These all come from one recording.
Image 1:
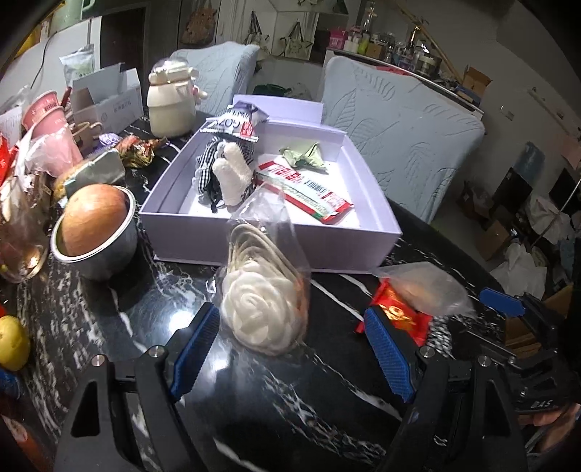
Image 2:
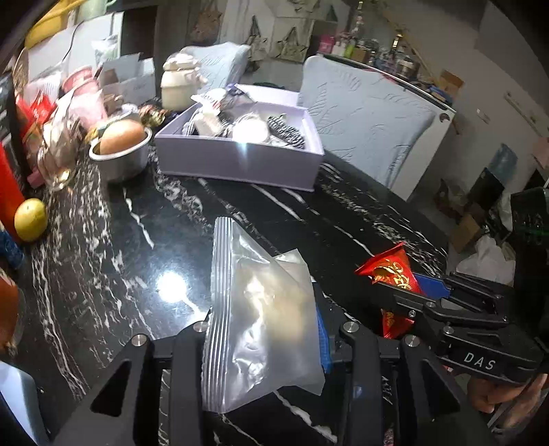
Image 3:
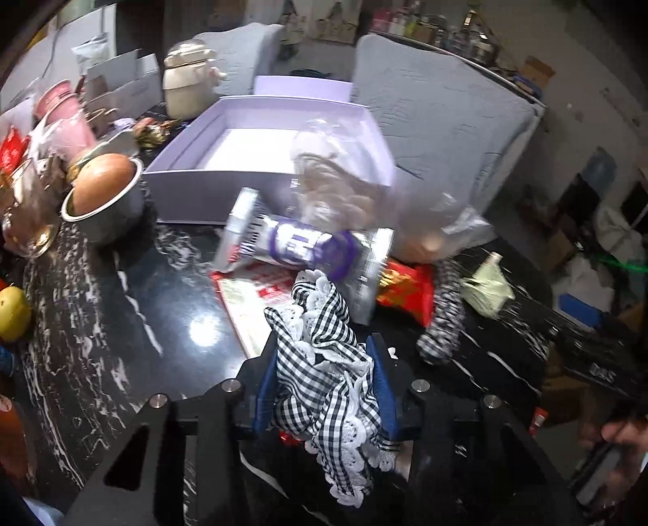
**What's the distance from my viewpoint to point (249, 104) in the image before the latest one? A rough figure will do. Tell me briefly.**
Looks like 38 cm.

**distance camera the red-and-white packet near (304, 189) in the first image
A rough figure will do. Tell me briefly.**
Approximately 27 cm.

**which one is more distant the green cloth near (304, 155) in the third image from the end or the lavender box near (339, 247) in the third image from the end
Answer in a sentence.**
The more distant is the green cloth.

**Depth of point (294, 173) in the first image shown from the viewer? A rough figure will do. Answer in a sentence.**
Its depth is about 29 cm.

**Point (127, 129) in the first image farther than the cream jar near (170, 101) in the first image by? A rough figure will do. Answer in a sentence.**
Point (127, 129) in the first image is farther by 10 cm.

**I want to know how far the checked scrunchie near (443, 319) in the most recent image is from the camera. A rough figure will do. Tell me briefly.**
Maybe 16 cm.

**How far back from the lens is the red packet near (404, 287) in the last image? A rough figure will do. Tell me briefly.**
16 cm.

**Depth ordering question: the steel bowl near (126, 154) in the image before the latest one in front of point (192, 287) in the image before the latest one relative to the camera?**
no

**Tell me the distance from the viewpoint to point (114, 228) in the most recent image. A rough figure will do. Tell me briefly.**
About 17 cm from the camera.

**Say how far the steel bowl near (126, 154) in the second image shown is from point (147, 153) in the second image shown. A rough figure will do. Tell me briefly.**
About 5 cm.

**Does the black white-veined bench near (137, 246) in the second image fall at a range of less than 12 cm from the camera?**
no

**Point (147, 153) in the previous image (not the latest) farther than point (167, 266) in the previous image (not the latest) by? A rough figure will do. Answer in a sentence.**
It's 7 cm deeper.

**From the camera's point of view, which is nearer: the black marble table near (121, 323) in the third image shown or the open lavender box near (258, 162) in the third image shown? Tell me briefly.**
The black marble table, by the look of it.

